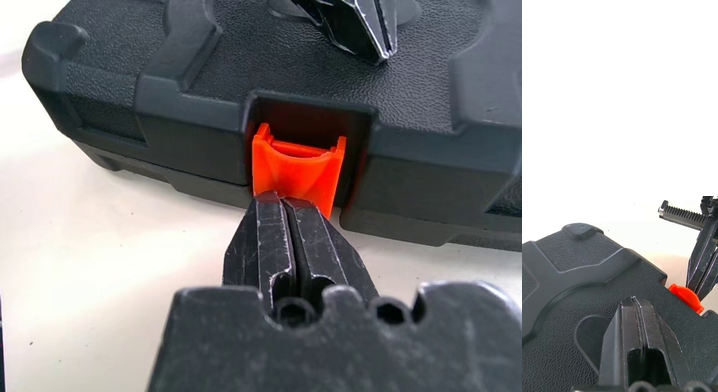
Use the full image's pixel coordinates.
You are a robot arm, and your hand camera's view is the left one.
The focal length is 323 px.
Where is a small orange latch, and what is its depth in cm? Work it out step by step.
Location: (298, 168)
Opposite edges: (251, 158), (338, 177)
Size in pixels = sqrt((338 - 251)**2 + (177 - 158)**2) = 89 px
Real size ~ 2.6 cm
Distance = focal length * real size / size in pixels = 323 * 2.6 / 89 = 9.4 cm
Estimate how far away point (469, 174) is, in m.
0.083
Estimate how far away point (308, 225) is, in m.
0.073
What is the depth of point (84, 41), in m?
0.116
